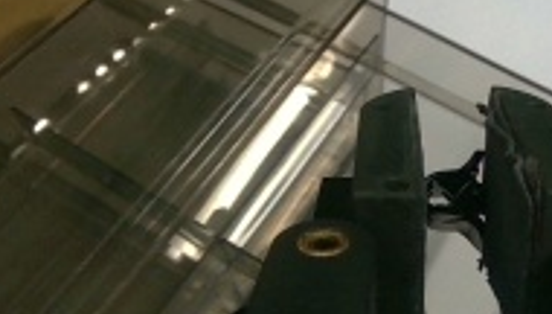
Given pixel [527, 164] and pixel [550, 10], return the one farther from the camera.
Pixel [550, 10].

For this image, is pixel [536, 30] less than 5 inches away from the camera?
No.

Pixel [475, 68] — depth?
6.4 inches.

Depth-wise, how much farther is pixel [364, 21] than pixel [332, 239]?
3.6 inches.

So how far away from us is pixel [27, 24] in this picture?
9.3 inches.

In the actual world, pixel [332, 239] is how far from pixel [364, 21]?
4.0 inches.

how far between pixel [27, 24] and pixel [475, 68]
6.3 inches.

